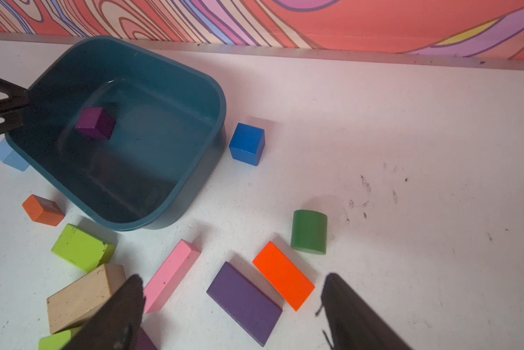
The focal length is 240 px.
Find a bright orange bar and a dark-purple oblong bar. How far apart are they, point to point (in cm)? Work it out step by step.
Bright orange bar: pixel (284, 275), depth ~ 20.7 cm
Dark-purple oblong bar: pixel (244, 303), depth ~ 20.5 cm
Gap across the image ~ 4.1 cm
Depth gap = 20.7 - 20.5 = 0.2 cm
Distance = sqrt(gap across the image**2 + depth gap**2) = sqrt(4.1**2 + 0.2**2) = 4.1 cm
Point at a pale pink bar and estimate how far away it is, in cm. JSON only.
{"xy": [171, 275], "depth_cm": 21.0}
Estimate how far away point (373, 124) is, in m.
0.264
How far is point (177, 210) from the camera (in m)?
0.228
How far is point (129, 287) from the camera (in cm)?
8.5
